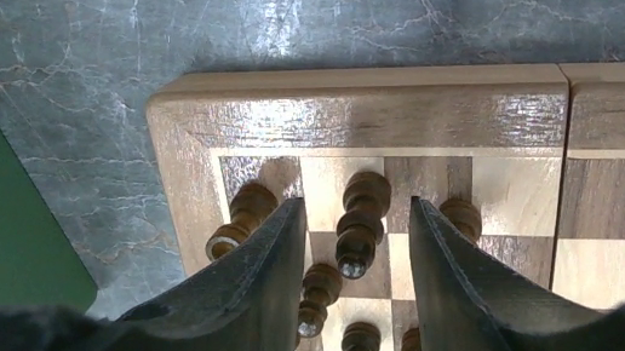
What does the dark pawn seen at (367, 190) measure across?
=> 1.4 centimetres
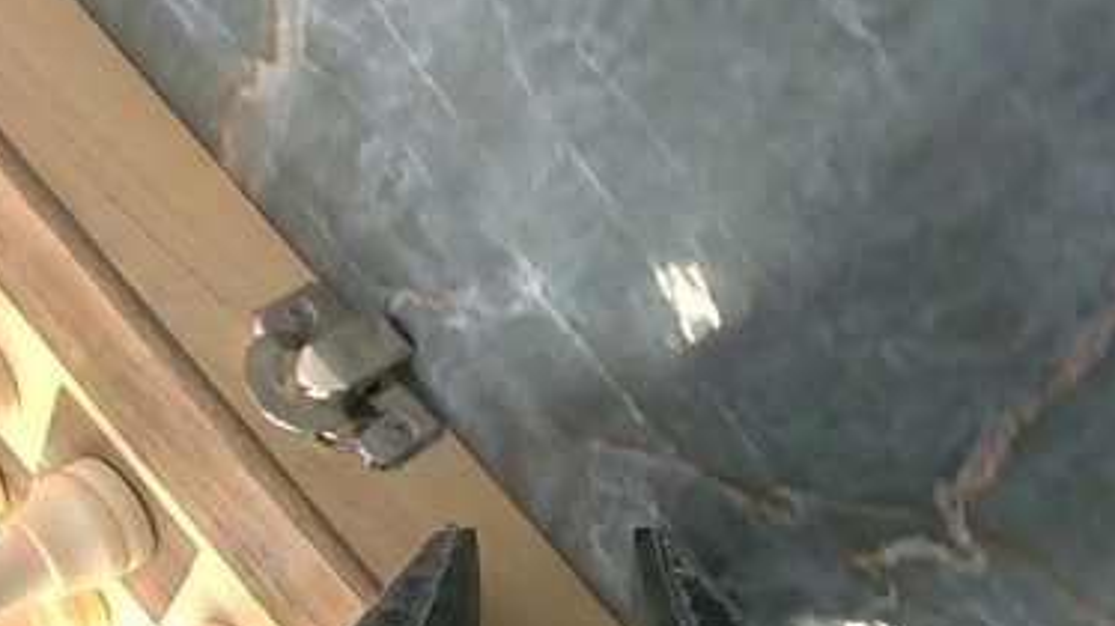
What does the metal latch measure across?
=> 1.8 centimetres
